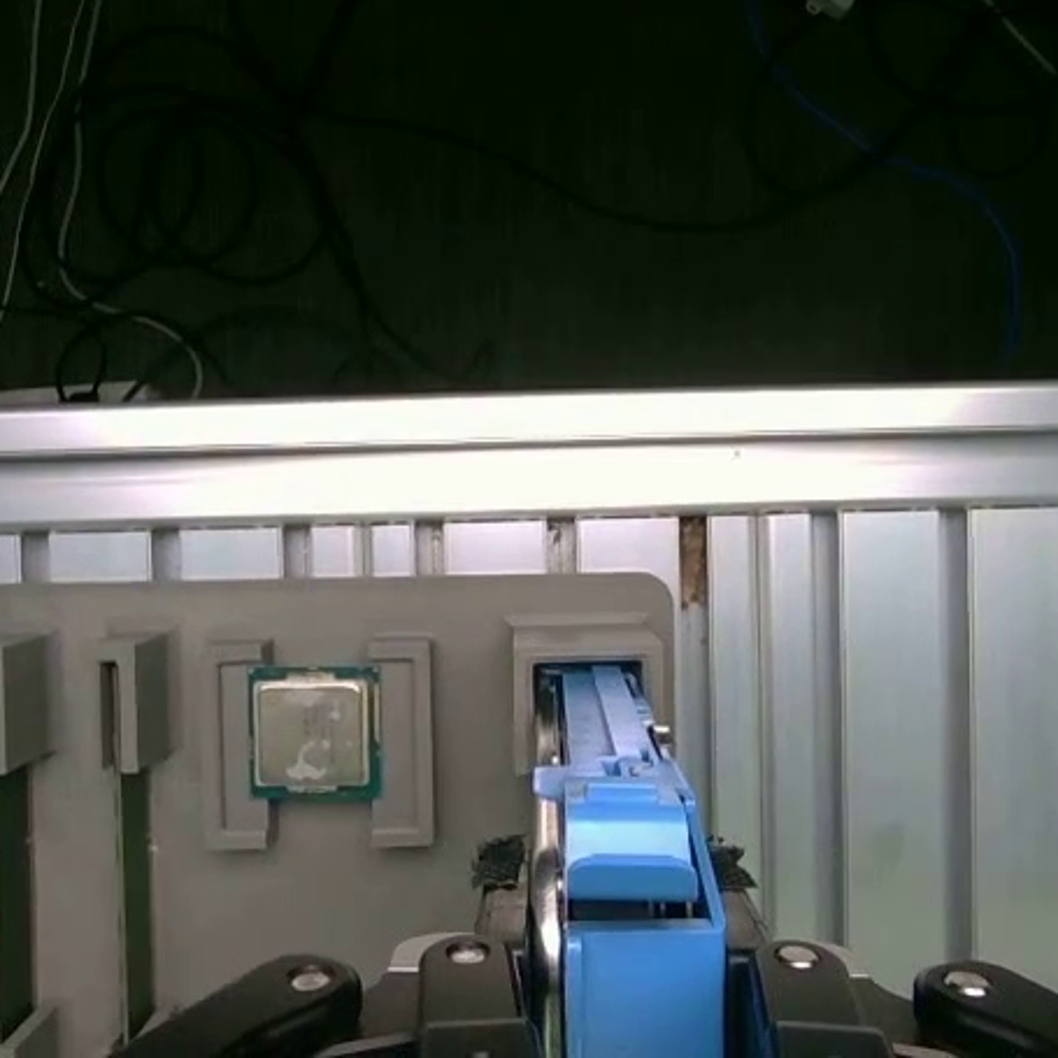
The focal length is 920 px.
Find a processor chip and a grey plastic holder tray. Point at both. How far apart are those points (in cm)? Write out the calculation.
Processor chip: pixel (315, 719), depth ~ 25.7 cm
Grey plastic holder tray: pixel (170, 882), depth ~ 26.9 cm
Offset across the image ~ 6.9 cm
Depth offset = 26.9 - 25.7 = 1.2 cm
Distance = sqrt(offset across the image**2 + depth offset**2) = sqrt(6.9**2 + 1.2**2) = 7.0 cm
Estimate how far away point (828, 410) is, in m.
0.278
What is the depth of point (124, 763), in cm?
24.7
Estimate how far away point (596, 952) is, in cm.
11.4
